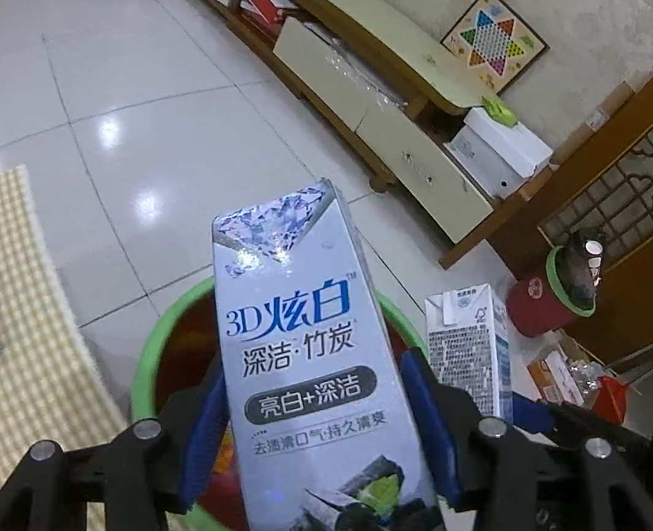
What's the depth of the green-rimmed bin at pixel [153, 346] in this frame?
about 0.232 m
Find the distance between the surface at [75, 268] and the camera.
about 0.677 m
In this picture, how far from the camera is the point at pixel [18, 367]?
about 0.201 m
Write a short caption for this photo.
Gripper holding a carton above a bin
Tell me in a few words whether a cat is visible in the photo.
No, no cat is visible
i need the depth for the grey toothpaste box at pixel [323, 404]
about 0.093 m
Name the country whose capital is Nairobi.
Kenya
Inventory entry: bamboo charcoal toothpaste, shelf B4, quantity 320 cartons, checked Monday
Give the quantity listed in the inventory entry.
320 cartons
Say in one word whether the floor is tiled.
Yes
